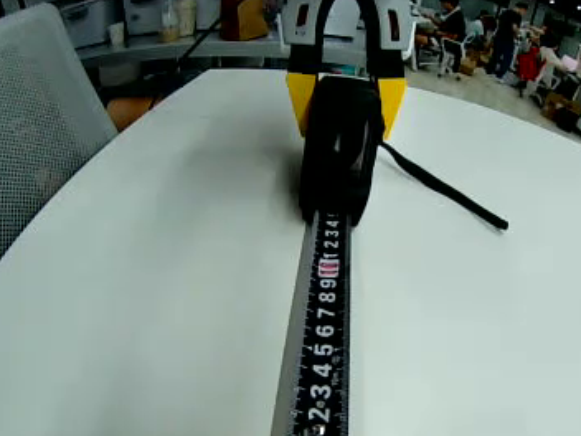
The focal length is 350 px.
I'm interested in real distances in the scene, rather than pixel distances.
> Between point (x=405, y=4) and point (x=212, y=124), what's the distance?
About 230 mm.
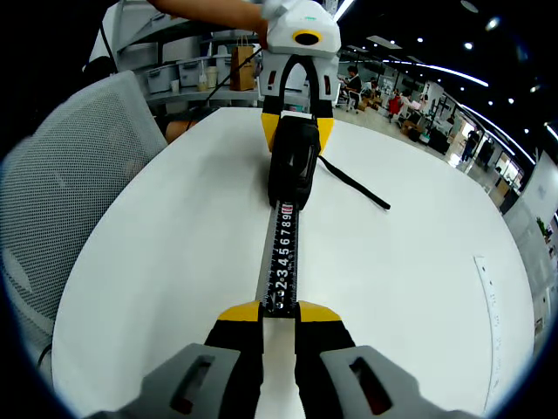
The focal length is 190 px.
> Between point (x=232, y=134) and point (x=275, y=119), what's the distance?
About 171 mm.
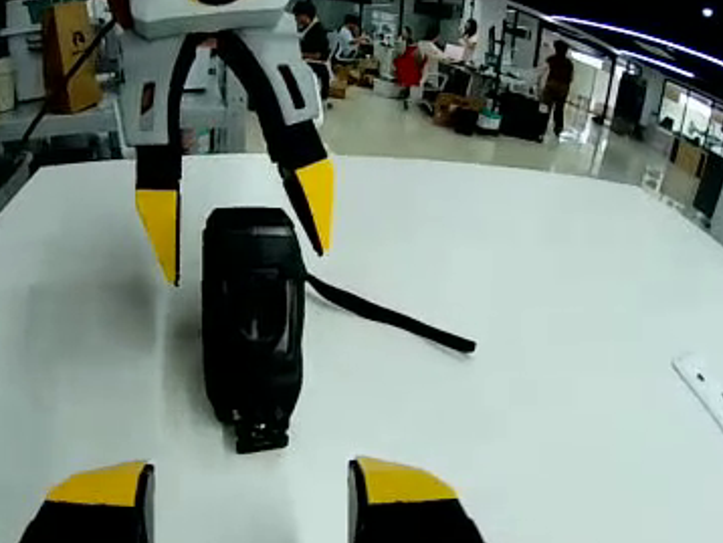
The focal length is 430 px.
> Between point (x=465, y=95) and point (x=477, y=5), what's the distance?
About 1791 mm.
